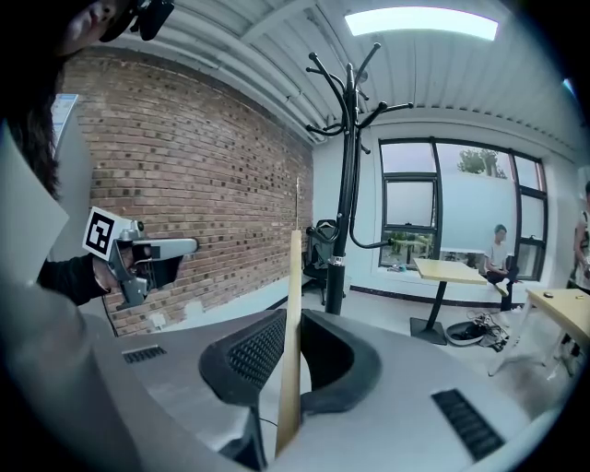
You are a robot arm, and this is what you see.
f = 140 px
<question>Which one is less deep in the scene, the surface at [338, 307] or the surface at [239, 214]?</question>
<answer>The surface at [338, 307]</answer>
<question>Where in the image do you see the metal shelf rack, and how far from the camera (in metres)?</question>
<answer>Can't see any metal shelf rack</answer>
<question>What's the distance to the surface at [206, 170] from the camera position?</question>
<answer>Around 0.957 m</answer>
